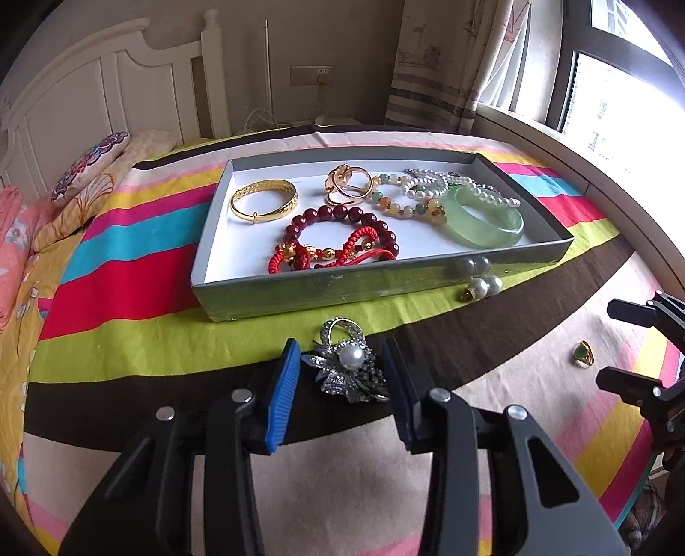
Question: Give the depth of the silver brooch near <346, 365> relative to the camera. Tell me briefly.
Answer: 12 centimetres from the camera.

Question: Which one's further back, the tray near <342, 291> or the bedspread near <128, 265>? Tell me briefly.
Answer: The bedspread is farther.

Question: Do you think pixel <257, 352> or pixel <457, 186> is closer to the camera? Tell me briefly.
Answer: The closer one is pixel <257, 352>.

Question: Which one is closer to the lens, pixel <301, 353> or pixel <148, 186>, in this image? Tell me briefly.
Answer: Pixel <301, 353> is closest.

